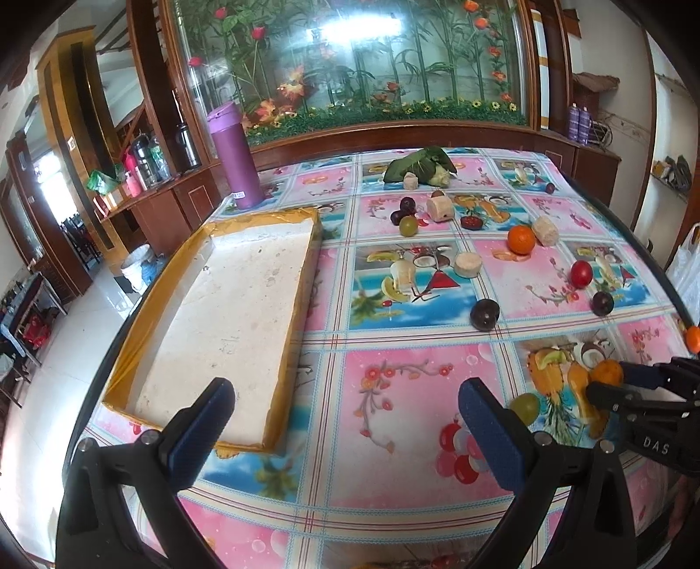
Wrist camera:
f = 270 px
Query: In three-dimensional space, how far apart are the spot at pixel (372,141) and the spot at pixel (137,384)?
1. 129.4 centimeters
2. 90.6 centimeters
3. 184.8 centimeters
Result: 1. 129.4 centimeters
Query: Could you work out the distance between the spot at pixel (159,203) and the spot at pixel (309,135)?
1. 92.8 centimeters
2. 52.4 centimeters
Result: 1. 92.8 centimeters
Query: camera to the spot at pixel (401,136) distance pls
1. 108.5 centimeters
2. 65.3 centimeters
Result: 1. 108.5 centimeters
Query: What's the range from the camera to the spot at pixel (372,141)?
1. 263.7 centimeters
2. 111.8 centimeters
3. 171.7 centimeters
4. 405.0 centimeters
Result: 2. 111.8 centimeters
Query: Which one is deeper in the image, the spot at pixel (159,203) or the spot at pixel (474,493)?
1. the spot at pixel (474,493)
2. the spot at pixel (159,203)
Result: 2. the spot at pixel (159,203)
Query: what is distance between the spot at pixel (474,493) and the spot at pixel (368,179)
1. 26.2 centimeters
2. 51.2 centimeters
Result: 2. 51.2 centimeters
